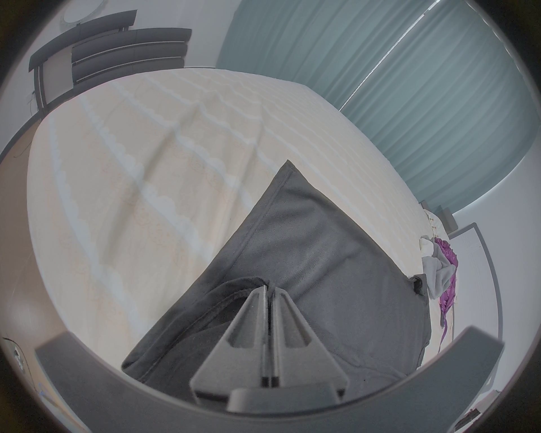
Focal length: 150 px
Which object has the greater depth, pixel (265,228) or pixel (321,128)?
pixel (321,128)
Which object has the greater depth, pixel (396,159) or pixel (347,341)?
pixel (396,159)
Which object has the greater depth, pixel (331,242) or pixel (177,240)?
pixel (331,242)
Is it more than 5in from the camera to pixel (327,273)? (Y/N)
Y
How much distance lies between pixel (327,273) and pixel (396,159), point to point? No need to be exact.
roughly 64in
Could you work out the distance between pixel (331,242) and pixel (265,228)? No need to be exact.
roughly 4in
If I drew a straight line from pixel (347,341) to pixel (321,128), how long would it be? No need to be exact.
roughly 20in
